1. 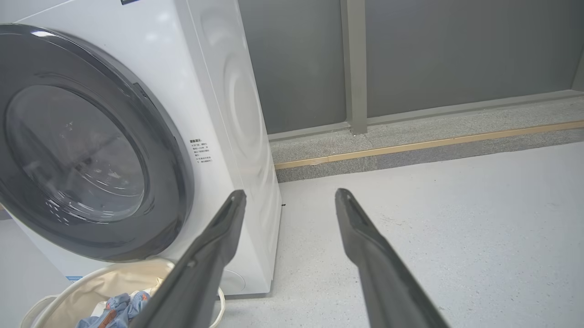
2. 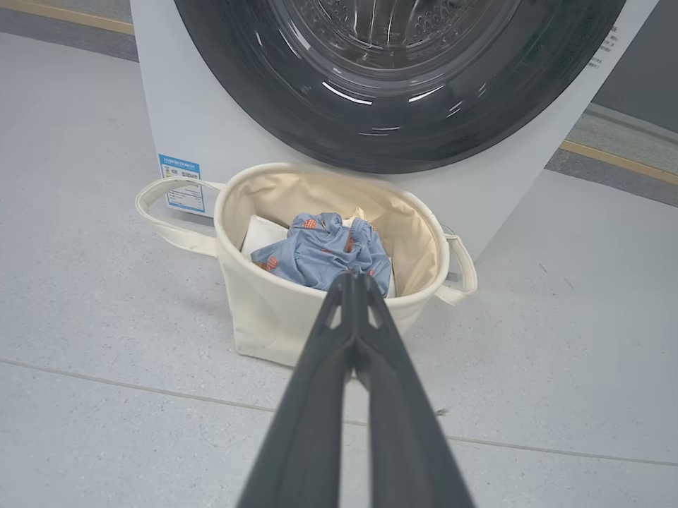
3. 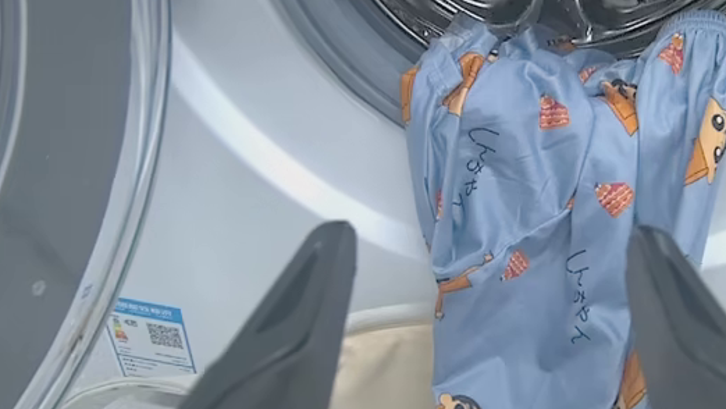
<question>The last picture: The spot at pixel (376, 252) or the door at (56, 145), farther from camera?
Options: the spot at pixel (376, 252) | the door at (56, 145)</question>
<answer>the spot at pixel (376, 252)</answer>
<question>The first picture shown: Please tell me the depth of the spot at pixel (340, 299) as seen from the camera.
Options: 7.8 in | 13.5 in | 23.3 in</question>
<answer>23.3 in</answer>
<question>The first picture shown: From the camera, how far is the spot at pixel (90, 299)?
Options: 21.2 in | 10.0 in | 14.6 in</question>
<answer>21.2 in</answer>
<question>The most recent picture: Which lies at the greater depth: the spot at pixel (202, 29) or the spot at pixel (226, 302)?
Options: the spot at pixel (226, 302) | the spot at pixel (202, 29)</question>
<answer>the spot at pixel (226, 302)</answer>
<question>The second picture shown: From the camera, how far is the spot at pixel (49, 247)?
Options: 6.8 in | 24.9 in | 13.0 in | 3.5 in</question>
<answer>24.9 in</answer>
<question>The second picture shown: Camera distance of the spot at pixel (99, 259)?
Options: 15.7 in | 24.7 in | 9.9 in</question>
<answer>24.7 in</answer>
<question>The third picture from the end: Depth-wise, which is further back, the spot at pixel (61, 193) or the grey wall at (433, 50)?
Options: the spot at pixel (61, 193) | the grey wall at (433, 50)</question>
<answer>the grey wall at (433, 50)</answer>
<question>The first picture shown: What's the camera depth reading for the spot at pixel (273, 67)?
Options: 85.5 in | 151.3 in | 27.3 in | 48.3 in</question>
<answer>48.3 in</answer>
